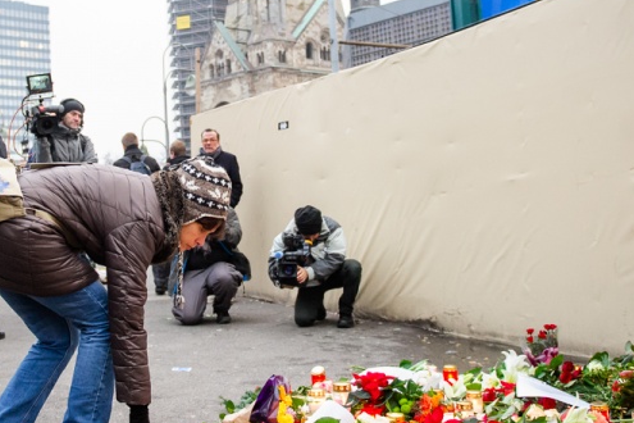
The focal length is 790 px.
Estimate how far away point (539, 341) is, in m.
5.039
